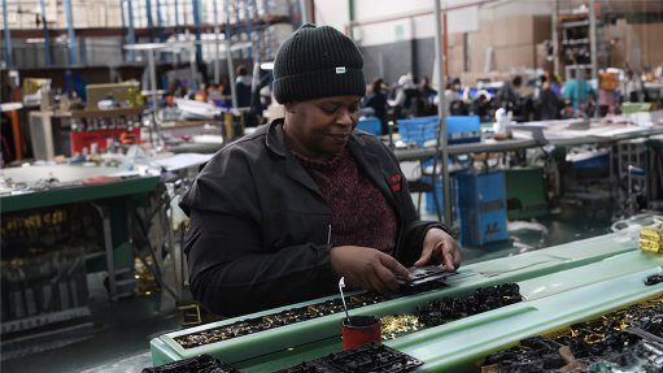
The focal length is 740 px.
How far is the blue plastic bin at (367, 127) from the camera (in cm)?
666.8
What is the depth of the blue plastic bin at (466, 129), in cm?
569.5
